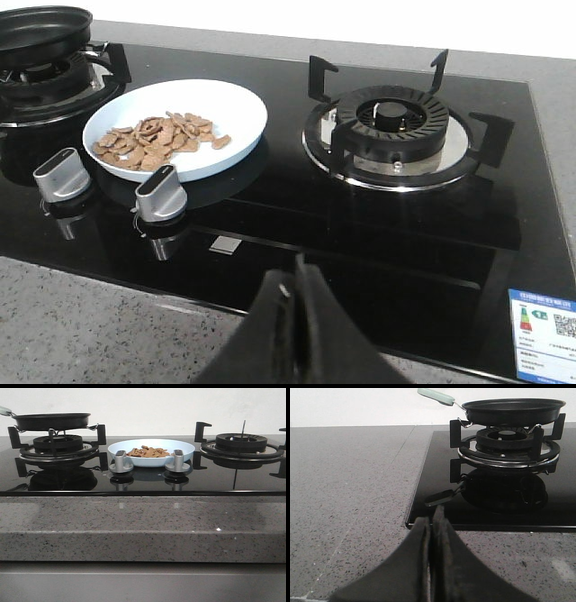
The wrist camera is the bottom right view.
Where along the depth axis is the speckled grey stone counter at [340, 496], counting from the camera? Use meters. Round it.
0.33
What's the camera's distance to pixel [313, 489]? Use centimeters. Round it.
35
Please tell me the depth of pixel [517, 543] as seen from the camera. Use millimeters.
230
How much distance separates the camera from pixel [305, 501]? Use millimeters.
318
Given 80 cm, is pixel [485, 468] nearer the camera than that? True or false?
true
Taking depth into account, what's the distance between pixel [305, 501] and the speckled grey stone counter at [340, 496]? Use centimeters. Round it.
4
